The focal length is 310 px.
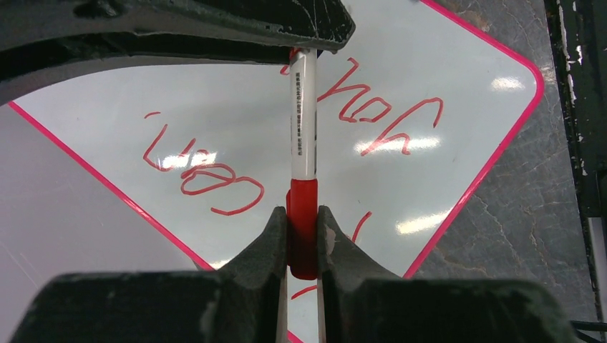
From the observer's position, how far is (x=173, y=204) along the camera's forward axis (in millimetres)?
269

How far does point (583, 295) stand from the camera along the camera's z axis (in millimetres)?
342

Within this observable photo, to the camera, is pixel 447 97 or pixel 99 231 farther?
pixel 99 231

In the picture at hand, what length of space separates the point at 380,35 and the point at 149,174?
0.235 m

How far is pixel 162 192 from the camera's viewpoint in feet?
0.887

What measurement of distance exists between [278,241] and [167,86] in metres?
0.238

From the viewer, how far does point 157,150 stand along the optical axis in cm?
27.4

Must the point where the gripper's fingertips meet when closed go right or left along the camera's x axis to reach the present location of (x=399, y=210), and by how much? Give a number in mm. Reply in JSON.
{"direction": "right", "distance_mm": 75}

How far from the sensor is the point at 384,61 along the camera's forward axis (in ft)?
0.860

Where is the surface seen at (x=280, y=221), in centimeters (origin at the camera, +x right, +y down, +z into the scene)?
(-1.0, 1.9, 11.8)

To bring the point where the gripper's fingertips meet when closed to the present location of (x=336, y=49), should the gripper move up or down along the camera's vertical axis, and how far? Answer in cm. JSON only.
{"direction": "up", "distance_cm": 6.4}

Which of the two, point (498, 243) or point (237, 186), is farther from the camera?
point (498, 243)

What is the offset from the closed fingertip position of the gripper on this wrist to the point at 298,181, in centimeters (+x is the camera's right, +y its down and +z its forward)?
(-0.2, -1.5, -3.0)

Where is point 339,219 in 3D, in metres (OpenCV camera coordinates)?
(0.026, 0.039, 0.254)

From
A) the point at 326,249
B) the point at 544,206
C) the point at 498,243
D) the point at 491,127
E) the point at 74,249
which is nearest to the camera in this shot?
the point at 326,249

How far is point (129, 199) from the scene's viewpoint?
0.272 m

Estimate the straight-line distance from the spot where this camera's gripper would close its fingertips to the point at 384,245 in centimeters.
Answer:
12.5

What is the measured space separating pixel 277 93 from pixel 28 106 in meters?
0.237

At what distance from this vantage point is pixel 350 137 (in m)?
0.260

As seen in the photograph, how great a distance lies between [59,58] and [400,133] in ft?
0.737

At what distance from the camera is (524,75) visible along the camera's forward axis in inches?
9.82

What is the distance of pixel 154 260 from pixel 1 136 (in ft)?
1.154

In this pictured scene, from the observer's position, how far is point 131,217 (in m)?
0.657

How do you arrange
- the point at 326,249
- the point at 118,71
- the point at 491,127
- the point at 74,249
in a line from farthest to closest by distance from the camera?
the point at 74,249, the point at 118,71, the point at 491,127, the point at 326,249

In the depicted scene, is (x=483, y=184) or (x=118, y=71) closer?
(x=118, y=71)

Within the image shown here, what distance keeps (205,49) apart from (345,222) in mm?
184

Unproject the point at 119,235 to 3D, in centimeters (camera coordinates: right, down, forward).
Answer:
(-39.0, 13.0, 63.2)
